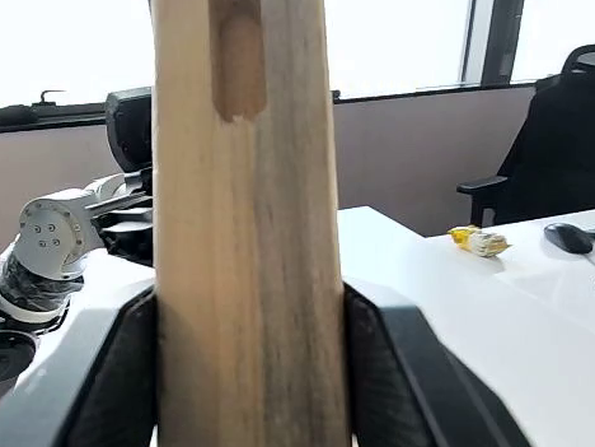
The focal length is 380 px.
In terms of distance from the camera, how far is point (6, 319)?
32.7cm

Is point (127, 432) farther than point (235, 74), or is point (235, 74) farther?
point (235, 74)

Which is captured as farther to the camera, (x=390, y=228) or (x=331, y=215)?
(x=390, y=228)

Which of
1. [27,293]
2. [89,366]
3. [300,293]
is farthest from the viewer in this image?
[27,293]

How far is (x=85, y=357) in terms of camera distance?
59 mm

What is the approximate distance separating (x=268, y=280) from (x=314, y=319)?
0.041ft

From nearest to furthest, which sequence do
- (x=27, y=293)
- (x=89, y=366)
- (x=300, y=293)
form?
(x=89, y=366)
(x=300, y=293)
(x=27, y=293)

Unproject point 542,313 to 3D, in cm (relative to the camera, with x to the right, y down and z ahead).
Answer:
(35.0, 13.1, 57.2)

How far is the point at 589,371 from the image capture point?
1.518 ft

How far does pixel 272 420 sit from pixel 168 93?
0.245 ft

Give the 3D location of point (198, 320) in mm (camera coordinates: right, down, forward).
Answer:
(-21, 20, 79)

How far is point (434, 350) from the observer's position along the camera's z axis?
0.209 ft

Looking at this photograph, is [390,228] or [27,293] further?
[390,228]

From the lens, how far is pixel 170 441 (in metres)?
0.076

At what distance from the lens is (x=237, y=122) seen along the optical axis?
0.084 m

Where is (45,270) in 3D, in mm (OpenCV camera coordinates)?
(-214, 39, 311)

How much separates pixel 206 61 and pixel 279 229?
0.132 feet

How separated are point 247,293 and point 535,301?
651 millimetres

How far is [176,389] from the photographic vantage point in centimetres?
7.7

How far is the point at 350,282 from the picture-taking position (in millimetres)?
87

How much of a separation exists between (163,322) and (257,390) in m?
0.025

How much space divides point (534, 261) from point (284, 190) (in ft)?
2.518

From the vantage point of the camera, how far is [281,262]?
0.260ft
